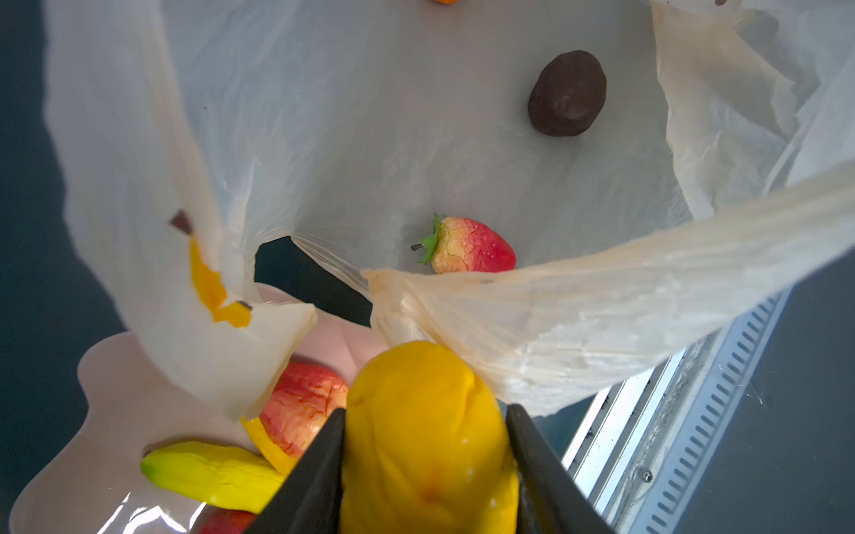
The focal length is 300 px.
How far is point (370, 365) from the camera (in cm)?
8.8
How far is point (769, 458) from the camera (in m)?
0.30
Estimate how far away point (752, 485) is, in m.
0.30
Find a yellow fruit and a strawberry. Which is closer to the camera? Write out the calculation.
Yellow fruit: pixel (429, 468), depth ≈ 6.9 cm
Strawberry: pixel (464, 247), depth ≈ 23.3 cm
Depths: 6.9 < 23.3
Closer: yellow fruit
